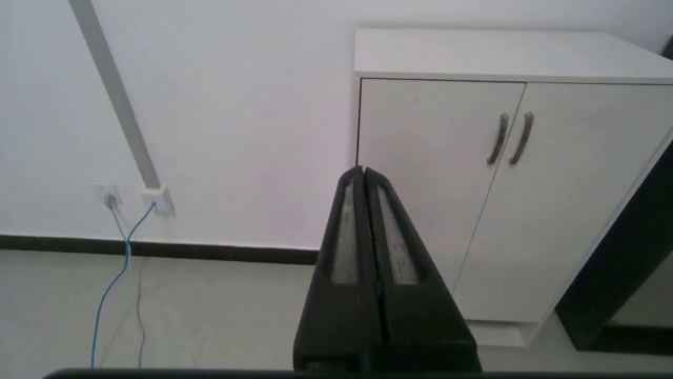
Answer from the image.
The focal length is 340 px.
What's the camera depth reading for the spot at (99, 184)?
A: 65.1 centimetres
B: 114.6 centimetres
B
what depth is the spot at (386, 24) at
A: 37.9 centimetres
B: 370.6 centimetres
C: 173.4 centimetres
D: 81.1 centimetres
D
Of the two, the spot at (235, 30) and the spot at (95, 240), which one is farther back?
A: the spot at (95, 240)
B: the spot at (235, 30)
A
The spot at (99, 184) and the spot at (95, 240): distance?
A: 139.2 centimetres
B: 30.1 centimetres
C: 64.8 centimetres
D: 14.0 centimetres
B
Let me know the depth of the spot at (288, 320).
A: 54.4 centimetres
B: 117.2 centimetres
B
The spot at (656, 273) — depth?
A: 120.6 centimetres
B: 85.2 centimetres
C: 60.2 centimetres
B
What's the 3D distance the spot at (656, 273) to the spot at (521, 325)?
A: 38.9 centimetres
B: 66.4 centimetres
C: 113.3 centimetres
A
